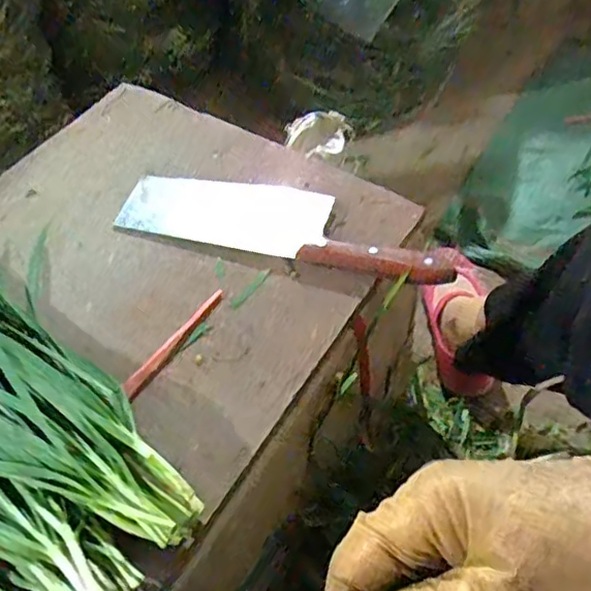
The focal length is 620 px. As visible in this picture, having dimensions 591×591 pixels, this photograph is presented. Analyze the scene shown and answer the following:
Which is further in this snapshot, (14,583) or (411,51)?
(411,51)

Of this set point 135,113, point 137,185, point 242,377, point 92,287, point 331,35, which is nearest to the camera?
point 242,377

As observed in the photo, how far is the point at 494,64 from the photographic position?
1178 millimetres

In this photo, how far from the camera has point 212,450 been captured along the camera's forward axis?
406mm

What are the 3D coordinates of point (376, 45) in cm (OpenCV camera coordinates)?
(13.3, -40.9, 101.0)

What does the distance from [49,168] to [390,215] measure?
319 millimetres

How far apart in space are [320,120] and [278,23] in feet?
1.318

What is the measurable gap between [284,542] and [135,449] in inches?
7.43

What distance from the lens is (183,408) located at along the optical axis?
0.425m

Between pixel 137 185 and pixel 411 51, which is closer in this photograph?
pixel 137 185

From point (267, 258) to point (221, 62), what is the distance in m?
0.702

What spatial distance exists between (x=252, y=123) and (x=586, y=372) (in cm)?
83.3

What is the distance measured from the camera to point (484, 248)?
95.8 centimetres

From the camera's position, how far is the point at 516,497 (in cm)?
20.6

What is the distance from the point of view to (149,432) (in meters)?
0.414

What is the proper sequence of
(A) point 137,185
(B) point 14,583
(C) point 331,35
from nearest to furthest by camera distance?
(B) point 14,583, (A) point 137,185, (C) point 331,35

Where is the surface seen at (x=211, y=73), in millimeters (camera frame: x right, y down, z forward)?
(-150, -394, 1096)

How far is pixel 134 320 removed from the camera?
0.473 metres

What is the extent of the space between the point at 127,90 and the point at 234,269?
0.272 m

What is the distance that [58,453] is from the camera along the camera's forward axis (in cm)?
36.6

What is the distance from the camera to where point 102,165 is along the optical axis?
57.9 centimetres

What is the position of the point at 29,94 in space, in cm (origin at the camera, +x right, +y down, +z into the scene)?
(-38.1, -28.8, 88.2)

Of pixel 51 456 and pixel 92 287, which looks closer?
pixel 51 456
